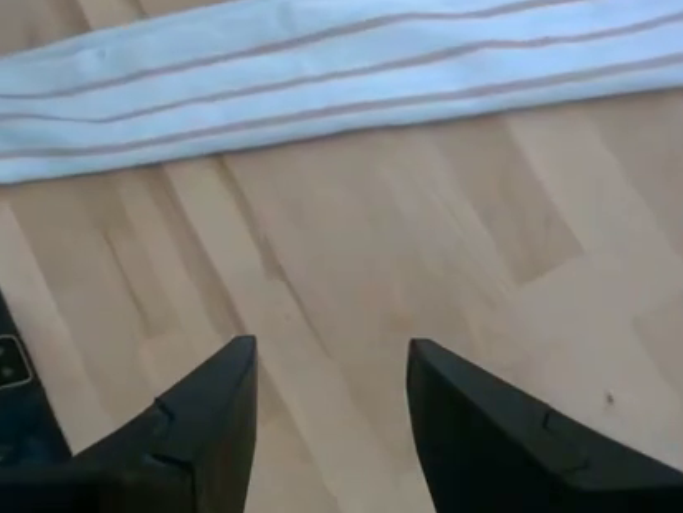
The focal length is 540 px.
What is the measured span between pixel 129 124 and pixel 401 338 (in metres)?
0.273

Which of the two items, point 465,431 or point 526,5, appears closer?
point 465,431

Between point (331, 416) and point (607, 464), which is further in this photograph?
point (331, 416)

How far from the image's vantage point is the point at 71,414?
16.58 inches

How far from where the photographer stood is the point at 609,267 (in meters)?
0.375

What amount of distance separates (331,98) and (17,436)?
38.0cm

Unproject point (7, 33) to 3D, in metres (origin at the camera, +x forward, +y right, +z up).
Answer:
(0.443, -0.294, 0.196)

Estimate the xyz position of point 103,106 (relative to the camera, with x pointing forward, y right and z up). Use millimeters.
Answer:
(426, -198, 124)

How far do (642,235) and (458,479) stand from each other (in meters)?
0.343

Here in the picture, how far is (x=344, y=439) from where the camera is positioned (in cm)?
39.3

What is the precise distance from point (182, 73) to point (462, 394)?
1.323ft

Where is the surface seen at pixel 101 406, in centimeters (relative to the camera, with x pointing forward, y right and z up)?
(41.8, -19.7, -12.3)

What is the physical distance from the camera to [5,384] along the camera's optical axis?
15.40 inches

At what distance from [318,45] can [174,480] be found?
1.305ft

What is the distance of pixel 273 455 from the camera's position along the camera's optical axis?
39.9 centimetres

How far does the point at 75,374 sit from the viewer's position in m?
0.422

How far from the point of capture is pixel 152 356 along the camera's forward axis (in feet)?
1.358

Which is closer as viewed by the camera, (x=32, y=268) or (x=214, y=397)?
(x=214, y=397)

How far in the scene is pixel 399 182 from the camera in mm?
395

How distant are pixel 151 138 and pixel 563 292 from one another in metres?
0.327

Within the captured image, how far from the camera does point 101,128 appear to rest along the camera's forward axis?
0.425 m
